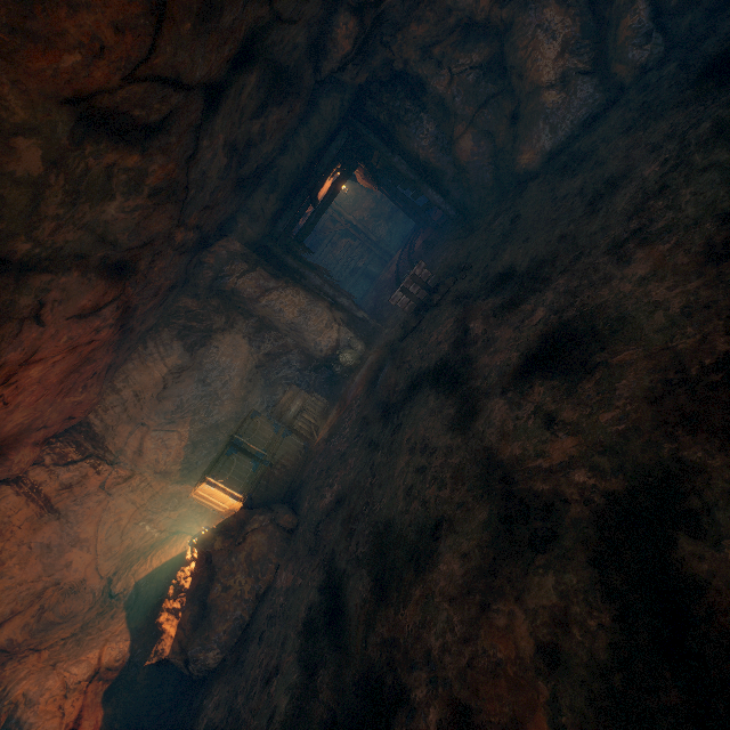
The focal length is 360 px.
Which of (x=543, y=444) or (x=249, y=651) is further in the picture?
(x=249, y=651)

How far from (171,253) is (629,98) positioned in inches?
336

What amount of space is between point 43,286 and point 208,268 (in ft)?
18.6

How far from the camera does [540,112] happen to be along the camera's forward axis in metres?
7.25

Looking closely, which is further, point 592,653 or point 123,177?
point 123,177

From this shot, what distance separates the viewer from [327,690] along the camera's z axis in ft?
11.9

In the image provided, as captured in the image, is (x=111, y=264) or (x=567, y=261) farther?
(x=111, y=264)

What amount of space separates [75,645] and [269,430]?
18.1 feet

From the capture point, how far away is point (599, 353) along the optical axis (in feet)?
10.8

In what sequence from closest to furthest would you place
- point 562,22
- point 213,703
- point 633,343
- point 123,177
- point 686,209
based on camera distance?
point 633,343
point 686,209
point 123,177
point 213,703
point 562,22

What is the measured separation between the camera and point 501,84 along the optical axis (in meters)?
8.09

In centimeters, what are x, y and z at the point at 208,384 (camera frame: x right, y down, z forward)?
(-480, 61, 1117)

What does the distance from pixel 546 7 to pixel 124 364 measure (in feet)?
39.1

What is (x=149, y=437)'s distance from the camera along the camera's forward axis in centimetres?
1019

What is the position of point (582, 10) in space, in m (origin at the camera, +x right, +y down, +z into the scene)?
(3.96, -6.45, 6.65)

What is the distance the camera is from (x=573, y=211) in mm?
5422

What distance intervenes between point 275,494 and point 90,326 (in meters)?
5.02

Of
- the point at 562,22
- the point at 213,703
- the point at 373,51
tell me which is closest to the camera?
the point at 213,703

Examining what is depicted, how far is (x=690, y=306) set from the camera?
2771 millimetres

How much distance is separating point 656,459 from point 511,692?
169 centimetres

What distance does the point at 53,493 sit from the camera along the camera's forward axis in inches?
320

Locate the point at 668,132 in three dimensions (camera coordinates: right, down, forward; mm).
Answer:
(3761, -2872, 4516)

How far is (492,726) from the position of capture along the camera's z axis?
2158mm
